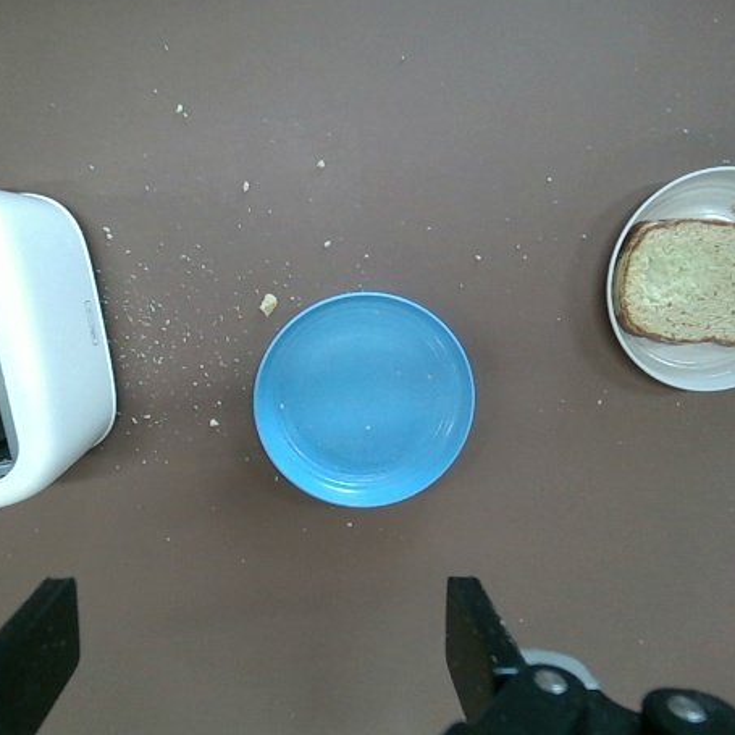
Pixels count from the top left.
To grab the toaster, should the gripper move toward the left or right side of the image? Left.
If the arm reached for the image centre instead of the toaster, which way would it be off from the toaster, left or right? Right.
